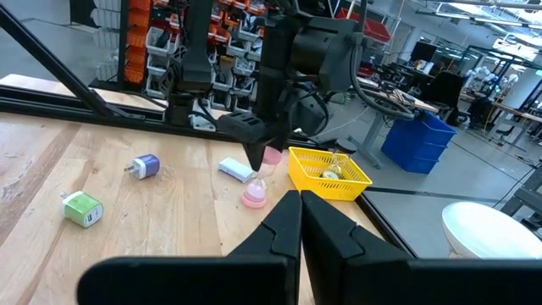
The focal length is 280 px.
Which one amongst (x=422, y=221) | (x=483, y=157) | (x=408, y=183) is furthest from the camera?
(x=483, y=157)

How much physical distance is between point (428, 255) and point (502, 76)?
14.227 ft

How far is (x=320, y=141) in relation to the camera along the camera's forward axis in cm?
74.1

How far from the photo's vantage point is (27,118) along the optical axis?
1.609 feet

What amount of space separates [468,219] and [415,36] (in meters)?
5.221

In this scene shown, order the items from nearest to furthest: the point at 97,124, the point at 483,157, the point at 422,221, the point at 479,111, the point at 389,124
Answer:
the point at 97,124
the point at 422,221
the point at 389,124
the point at 483,157
the point at 479,111

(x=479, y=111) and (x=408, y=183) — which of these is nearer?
(x=408, y=183)

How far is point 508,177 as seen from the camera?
3.878 meters

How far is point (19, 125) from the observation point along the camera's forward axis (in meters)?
0.465

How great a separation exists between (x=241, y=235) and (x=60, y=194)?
0.254m

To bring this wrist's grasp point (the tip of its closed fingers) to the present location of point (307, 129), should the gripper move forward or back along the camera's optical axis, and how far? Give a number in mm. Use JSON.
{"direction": "forward", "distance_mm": 263}

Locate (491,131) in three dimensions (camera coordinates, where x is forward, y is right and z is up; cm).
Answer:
(483.9, 393.0, 39.1)

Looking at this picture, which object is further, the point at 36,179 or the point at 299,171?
the point at 299,171

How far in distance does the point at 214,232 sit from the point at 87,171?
22.3 centimetres

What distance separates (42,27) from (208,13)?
402.6cm

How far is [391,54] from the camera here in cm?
470.7

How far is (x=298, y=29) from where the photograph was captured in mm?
324

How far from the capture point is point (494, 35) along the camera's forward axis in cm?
435.5

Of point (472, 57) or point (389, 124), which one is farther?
point (472, 57)

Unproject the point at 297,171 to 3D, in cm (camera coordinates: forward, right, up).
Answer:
(54.1, 5.1, -3.5)

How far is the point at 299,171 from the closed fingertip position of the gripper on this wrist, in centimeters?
42.5

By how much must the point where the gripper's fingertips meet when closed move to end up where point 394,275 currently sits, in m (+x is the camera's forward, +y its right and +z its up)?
(-0.071, 0.007, 0.001)

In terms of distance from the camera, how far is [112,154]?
473 mm

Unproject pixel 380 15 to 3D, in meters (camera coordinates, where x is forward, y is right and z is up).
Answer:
(4.489, 1.798, 2.280)

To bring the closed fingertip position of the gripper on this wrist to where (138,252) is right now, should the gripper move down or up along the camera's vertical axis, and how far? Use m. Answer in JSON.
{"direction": "down", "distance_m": 0.101}

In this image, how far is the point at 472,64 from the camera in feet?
14.889

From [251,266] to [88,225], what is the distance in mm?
381
